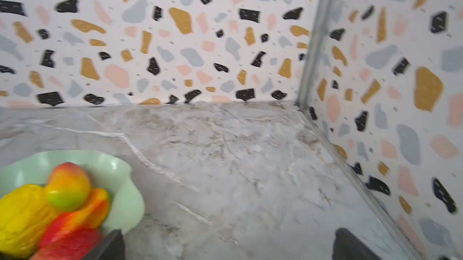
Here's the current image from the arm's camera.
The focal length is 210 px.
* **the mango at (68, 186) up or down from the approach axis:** Down.
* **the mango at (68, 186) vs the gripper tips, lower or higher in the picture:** Higher.
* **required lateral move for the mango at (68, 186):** Left.
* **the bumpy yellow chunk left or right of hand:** Left.
